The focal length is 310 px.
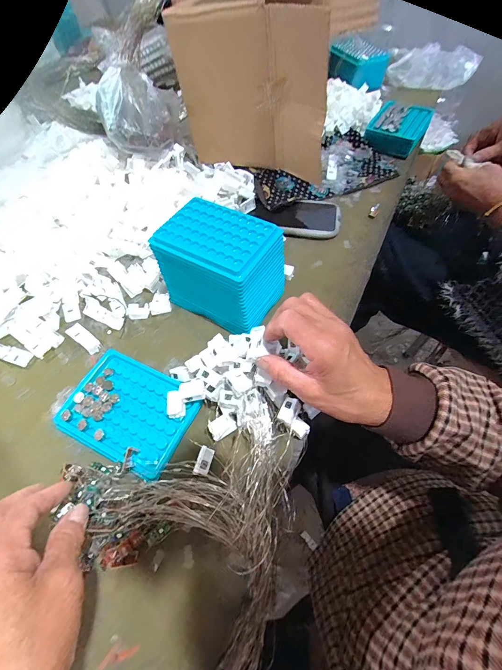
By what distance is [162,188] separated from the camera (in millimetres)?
511

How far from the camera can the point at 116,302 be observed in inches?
16.82

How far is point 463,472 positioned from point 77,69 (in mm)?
1254

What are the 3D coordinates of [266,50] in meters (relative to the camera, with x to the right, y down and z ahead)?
(0.021, -0.372, 0.407)

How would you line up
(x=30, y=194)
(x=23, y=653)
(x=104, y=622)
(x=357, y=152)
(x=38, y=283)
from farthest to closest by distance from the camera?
1. (x=357, y=152)
2. (x=30, y=194)
3. (x=38, y=283)
4. (x=104, y=622)
5. (x=23, y=653)

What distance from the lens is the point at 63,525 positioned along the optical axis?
232 millimetres

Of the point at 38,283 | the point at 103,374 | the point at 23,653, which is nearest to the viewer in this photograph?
the point at 23,653

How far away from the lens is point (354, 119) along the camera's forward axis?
63.5 centimetres

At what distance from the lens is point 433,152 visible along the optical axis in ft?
4.203

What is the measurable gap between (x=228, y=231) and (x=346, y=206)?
0.272 metres

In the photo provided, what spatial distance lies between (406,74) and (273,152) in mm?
516

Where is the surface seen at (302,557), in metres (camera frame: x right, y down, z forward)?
(0.138, 0.602, 0.838)

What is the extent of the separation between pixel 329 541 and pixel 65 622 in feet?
1.134

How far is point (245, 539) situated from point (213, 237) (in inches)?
11.93

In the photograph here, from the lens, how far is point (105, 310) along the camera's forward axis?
0.418m

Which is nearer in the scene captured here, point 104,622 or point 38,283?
point 104,622

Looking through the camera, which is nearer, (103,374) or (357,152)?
(103,374)

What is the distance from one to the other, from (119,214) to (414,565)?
0.595 m

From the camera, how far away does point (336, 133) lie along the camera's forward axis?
24.24 inches

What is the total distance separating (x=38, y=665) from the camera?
0.529ft

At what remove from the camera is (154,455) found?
312 mm

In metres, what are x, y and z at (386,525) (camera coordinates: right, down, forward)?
(0.168, 0.236, 0.385)

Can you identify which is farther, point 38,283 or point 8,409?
point 38,283
